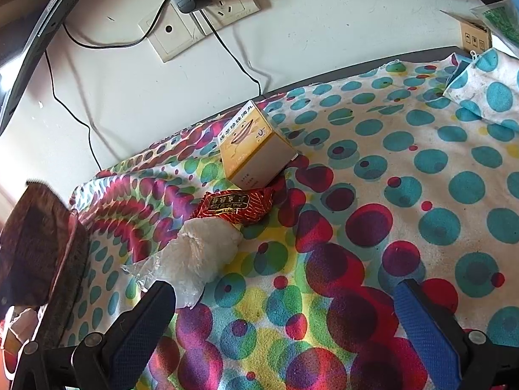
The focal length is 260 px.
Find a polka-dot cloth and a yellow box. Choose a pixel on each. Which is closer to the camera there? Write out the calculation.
Polka-dot cloth: at (433, 216), depth ~ 12.7 cm
Yellow box: at (253, 148), depth ~ 18.3 cm
Depths: 12.7 < 18.3
Answer: polka-dot cloth
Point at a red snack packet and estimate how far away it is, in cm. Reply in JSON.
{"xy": [237, 205], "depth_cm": 18.2}
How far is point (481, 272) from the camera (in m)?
0.10
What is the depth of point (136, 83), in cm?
35.4
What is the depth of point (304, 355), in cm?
11.0
